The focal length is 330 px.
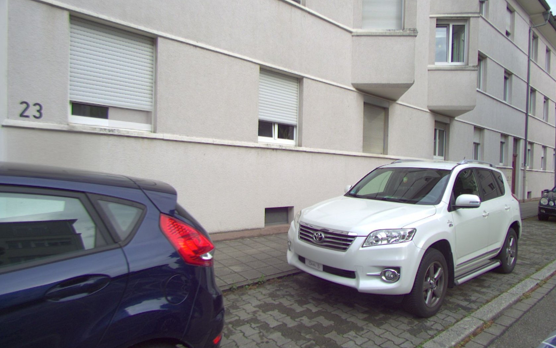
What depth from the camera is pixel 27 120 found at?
4.42m

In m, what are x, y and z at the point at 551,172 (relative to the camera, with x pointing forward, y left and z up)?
(21.18, -18.05, 0.06)

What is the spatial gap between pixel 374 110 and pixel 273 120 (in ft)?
11.8

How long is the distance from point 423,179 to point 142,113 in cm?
527

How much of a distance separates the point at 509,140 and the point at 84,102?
18.2 metres

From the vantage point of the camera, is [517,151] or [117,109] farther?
[517,151]

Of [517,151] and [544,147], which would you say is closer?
[517,151]

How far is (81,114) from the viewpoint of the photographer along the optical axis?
524 cm

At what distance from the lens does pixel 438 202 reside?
12.4 ft

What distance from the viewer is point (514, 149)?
1634 cm

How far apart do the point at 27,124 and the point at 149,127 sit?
5.32 feet

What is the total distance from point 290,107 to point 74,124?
4.15 metres

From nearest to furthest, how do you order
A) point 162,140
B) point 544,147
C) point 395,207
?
point 395,207 < point 162,140 < point 544,147

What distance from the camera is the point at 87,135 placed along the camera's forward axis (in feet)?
15.9

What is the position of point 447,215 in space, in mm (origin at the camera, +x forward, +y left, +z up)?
(3758, -1974, -462)

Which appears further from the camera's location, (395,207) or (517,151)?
(517,151)

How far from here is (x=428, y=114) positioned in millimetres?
10910

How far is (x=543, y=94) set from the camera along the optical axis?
19667 mm

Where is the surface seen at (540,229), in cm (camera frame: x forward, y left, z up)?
(887, -726, -148)

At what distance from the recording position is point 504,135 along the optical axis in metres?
15.8

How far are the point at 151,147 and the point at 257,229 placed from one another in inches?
99.6

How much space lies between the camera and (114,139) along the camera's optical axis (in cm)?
506

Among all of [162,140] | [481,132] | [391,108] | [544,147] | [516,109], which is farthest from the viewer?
[544,147]
